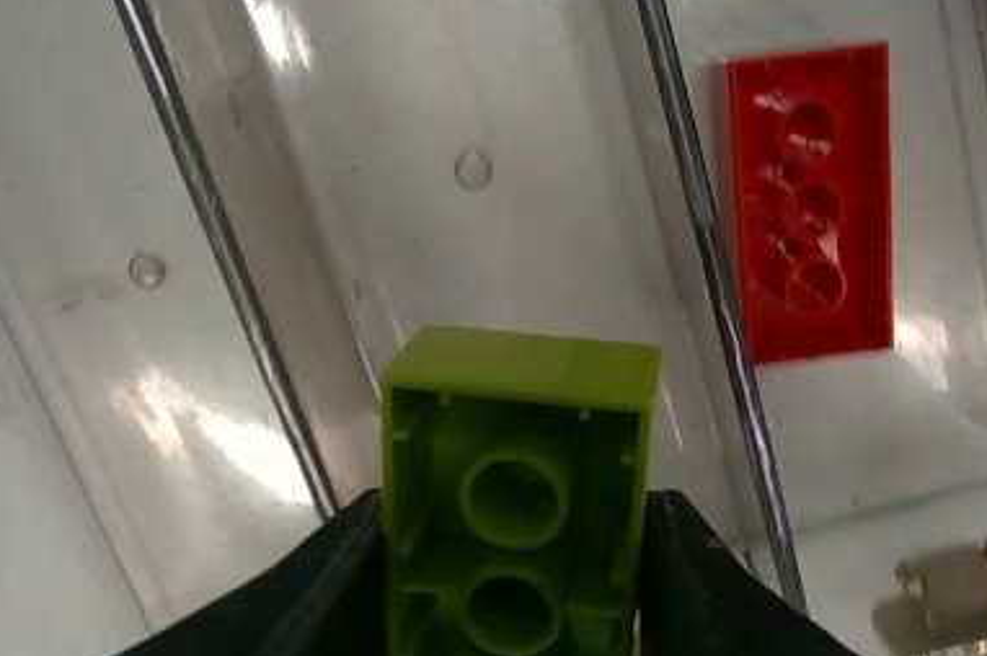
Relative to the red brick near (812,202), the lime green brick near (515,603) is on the left in the image.
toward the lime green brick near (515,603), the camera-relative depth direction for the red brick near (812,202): closer
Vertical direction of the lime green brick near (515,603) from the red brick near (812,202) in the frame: down
